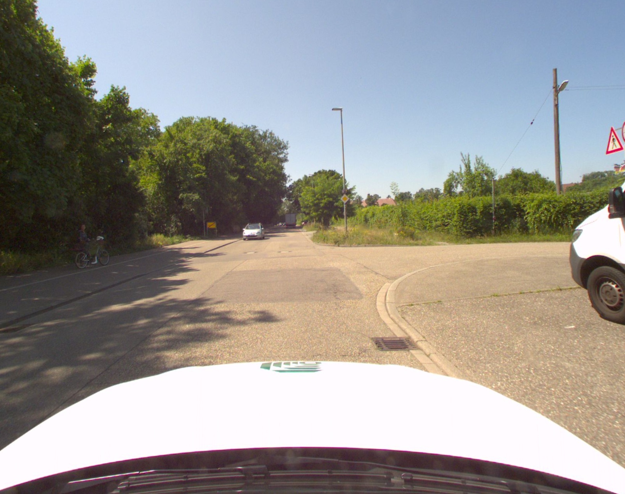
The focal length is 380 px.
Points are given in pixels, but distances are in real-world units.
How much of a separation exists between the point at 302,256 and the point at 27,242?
11715 millimetres

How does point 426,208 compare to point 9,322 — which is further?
point 426,208

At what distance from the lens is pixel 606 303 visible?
5.10 metres

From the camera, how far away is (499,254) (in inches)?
494

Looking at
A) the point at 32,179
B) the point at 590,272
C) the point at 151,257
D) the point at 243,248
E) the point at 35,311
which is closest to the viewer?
the point at 590,272

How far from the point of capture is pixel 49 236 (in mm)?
16174

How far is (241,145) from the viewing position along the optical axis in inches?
2285

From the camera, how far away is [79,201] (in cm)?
1751

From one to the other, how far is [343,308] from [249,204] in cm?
6669

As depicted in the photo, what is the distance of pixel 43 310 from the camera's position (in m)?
7.61

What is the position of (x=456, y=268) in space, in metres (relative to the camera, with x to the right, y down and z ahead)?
(3.60, 0.50, 9.83)

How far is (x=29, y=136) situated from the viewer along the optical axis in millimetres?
10695

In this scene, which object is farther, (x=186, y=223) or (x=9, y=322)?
(x=186, y=223)

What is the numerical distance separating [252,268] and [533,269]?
301 inches

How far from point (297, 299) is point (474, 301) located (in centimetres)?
308

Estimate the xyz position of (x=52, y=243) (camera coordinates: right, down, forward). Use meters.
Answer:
(-11.45, -0.15, 15.68)

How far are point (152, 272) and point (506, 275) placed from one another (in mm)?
11336

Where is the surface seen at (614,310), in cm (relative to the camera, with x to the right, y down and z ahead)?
(367, 74, 496)

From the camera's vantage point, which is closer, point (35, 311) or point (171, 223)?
point (35, 311)

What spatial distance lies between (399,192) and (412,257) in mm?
9307

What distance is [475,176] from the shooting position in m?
29.2

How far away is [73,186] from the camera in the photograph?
15035 millimetres

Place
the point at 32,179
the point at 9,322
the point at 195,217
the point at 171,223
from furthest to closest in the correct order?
the point at 195,217 → the point at 171,223 → the point at 32,179 → the point at 9,322
